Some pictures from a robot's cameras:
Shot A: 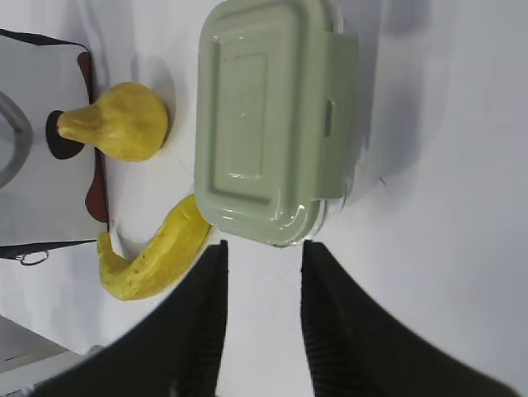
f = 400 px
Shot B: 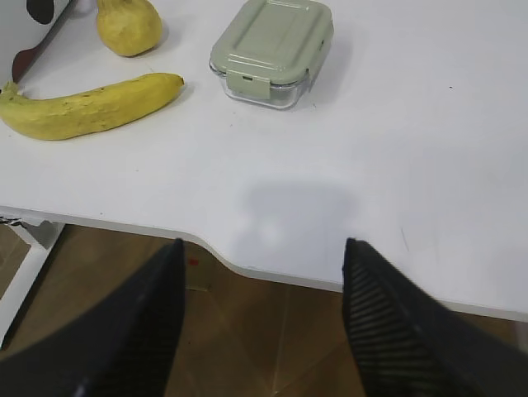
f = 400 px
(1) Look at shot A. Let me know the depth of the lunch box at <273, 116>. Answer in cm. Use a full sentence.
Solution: The lunch box at <273, 116> lies at roughly 22 cm from the camera.
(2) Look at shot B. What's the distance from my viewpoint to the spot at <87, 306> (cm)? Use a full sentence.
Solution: Seen from the camera, the spot at <87, 306> lies at a depth of 119 cm.
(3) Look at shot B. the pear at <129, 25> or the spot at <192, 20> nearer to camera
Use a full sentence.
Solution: In the depth comparison of the pear at <129, 25> and the spot at <192, 20>, the closer one is the pear at <129, 25>.
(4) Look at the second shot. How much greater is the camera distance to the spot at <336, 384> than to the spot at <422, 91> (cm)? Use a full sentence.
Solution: Behind the spot at <422, 91>, at a greater camera distance, sits the spot at <336, 384>, by 63 cm.
